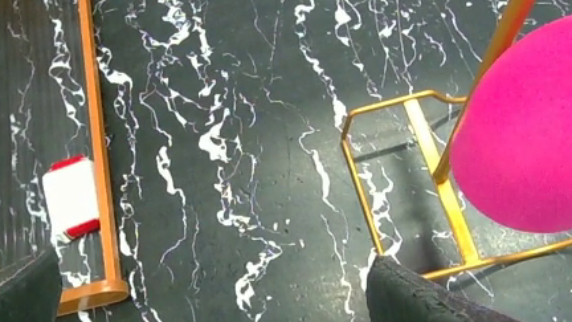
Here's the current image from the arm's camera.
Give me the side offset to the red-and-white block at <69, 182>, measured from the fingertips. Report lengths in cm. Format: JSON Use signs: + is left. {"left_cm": 14.4}
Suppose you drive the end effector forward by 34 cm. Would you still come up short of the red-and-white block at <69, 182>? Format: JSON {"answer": false}
